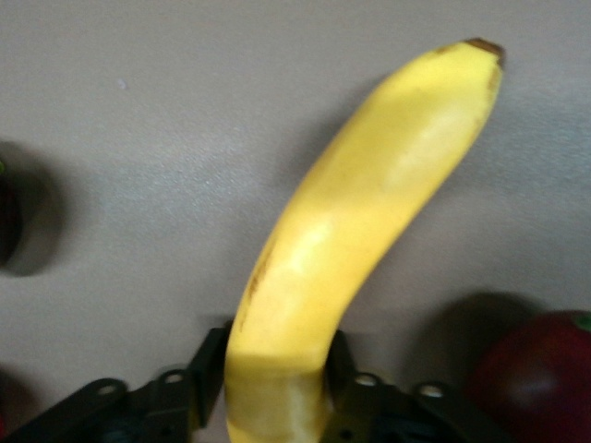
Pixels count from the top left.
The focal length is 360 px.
Between point [356, 418] and the banana seen at [370, 212], how far is it in mm? Format: JSON -> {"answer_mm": 56}
Between point [30, 391] and point [224, 322], how far is it in mm? Format: JSON -> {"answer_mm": 114}
Between point [256, 404] and point [235, 38], how far is it in mm? Format: JSON -> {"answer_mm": 138}
Between point [39, 426] and point [115, 235], how far is it in mm? Format: JSON -> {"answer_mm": 85}
camera to the banana seen at [370, 212] distance pls
[mm] Format: JSON -> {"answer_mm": 106}
